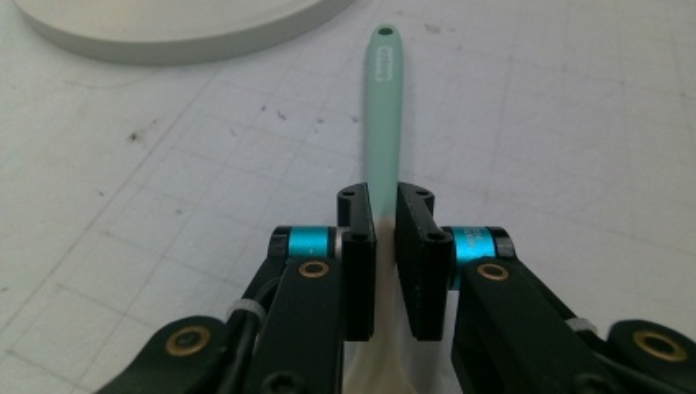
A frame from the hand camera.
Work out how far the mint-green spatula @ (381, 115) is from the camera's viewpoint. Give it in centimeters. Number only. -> 13.9
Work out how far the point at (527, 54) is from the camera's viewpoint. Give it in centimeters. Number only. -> 16.8
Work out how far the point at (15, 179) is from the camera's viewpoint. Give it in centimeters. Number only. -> 13.2
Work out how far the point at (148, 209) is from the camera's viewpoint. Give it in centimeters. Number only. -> 12.5
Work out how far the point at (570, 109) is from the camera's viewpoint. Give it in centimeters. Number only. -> 14.9
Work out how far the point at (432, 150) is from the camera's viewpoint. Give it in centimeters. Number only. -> 13.8
